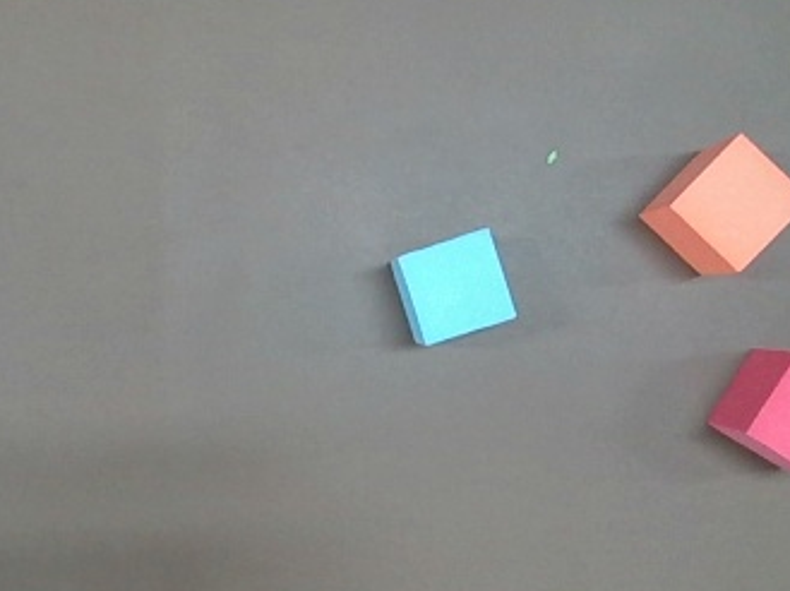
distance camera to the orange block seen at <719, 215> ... 56.5 centimetres
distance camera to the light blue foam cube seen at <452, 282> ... 56.9 centimetres
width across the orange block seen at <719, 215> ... 7.8 centimetres
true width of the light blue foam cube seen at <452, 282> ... 6.3 centimetres
